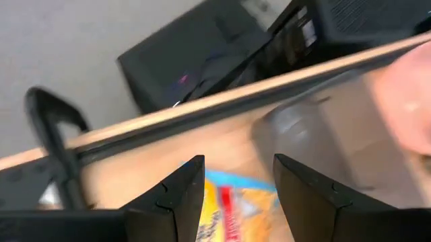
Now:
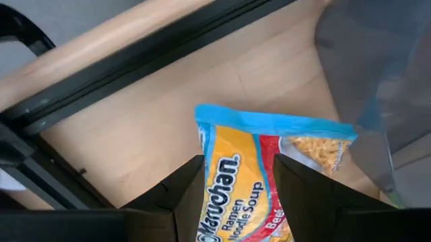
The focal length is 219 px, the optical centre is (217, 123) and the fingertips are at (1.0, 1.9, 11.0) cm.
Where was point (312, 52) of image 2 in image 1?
[251, 143]
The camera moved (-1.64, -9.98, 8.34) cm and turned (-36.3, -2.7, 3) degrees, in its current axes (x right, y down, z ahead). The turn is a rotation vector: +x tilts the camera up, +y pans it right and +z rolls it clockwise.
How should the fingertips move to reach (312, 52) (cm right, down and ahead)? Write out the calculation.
Match in image 1: (251, 143)
Lens distortion: small
With the camera's turn undone = (251, 143) rotated by (36.3, 2.7, -3) degrees = (266, -12)
Parallax in y = -12 - 52 = -64 px
Pixels from centre = -12 - 123 = -135 px
Depth = (focal length × move down - pixels from centre × move ahead) / parallax = (219 × (-9.98) - (-135) × 8.34) / (-64) = (-2185.62 - (-1125.9)) / (-64) = -1059.72 / (-64) = 16.6 cm
Right of the camera = (x - centre x) × depth / focal length = (312 - 217) × 16.6 / 219 = 7.2 cm
Down from the camera = (y - centre y) × depth / focal length = (52 - 123) × 16.6 / 219 = -5.4 cm
Offset = (right, down, depth) - fingertips = (7.2, -5.4, 16.6) - (1.0, 1.9, 11.0) = (6.2, -7.3, 5.6) cm
Between the fingers? no
